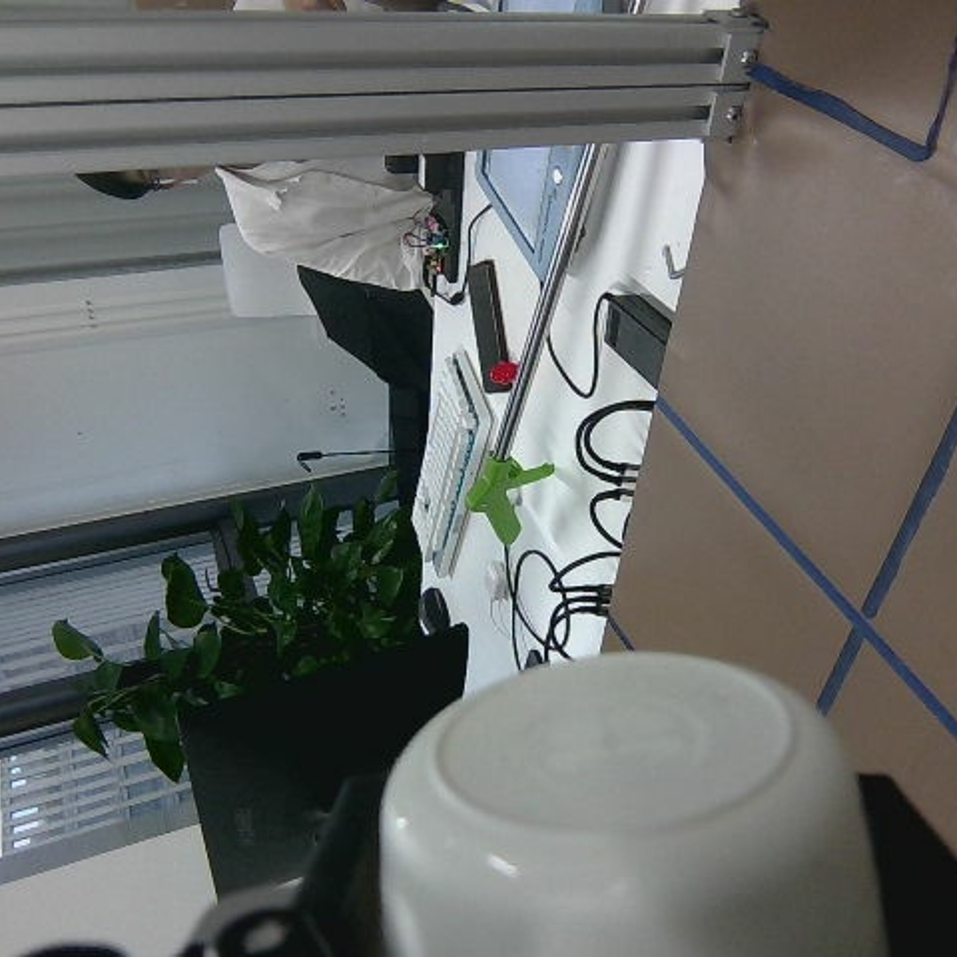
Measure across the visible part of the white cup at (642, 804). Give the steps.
Actual span ≈ 6.9 cm
Edges: (383, 804), (860, 804)
Span in the image = 860 − 383 = 477 px
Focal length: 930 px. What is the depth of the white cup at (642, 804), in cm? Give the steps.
Depth = focal length × actual span ÷ span in the image = 930 × 6.9 ÷ 477 = 13.5 cm
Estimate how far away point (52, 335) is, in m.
3.335
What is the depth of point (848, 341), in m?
0.506
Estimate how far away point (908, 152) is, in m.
0.443
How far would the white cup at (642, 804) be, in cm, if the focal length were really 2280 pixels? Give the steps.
Depth = focal length × actual span ÷ span in the image = 2280 × 6.9 ÷ 477 = 33.0 cm
